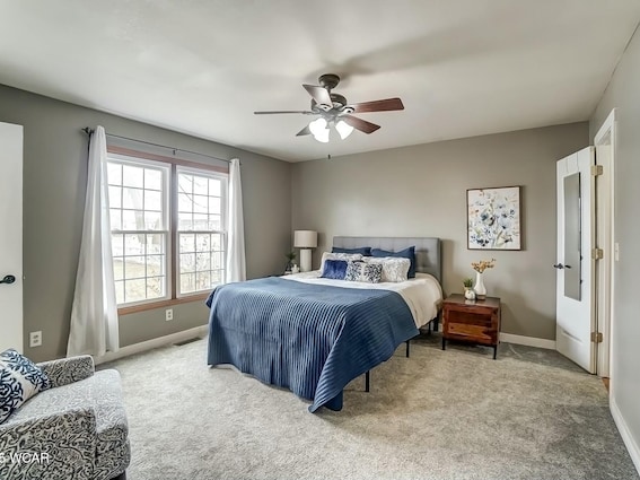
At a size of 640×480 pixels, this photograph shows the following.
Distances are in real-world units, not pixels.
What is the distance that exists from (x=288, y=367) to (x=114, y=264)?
2.32 meters

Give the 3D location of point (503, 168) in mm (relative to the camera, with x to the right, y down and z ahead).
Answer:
(2241, -865, 4011)

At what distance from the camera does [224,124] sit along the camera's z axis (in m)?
3.82

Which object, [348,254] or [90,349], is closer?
[90,349]

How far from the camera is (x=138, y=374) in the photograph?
3119mm

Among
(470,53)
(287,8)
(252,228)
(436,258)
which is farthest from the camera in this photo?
(252,228)

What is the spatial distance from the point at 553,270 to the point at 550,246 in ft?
0.89

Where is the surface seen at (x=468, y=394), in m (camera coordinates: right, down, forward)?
(1.21, 1.25, 2.67)

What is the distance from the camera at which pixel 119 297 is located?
3.68 m

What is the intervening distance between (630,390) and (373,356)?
1.59 metres

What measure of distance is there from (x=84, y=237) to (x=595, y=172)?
4.85 metres

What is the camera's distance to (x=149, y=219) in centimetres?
396

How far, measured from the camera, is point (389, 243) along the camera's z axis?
4770 millimetres

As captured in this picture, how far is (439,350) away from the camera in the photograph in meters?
3.72

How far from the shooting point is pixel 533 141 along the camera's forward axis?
3839mm

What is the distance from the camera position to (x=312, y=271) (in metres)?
5.19

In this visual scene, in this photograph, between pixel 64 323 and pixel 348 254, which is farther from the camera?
pixel 348 254

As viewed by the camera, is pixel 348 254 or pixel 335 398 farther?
pixel 348 254

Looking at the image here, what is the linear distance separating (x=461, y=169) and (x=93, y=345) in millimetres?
4601

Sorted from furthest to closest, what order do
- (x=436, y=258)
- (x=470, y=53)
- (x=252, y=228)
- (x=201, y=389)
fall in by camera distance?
(x=252, y=228), (x=436, y=258), (x=201, y=389), (x=470, y=53)

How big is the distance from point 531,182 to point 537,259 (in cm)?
90

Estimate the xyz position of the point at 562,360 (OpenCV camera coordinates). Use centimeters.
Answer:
(249, 124, 337)

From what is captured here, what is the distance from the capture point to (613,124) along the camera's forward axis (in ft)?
7.83
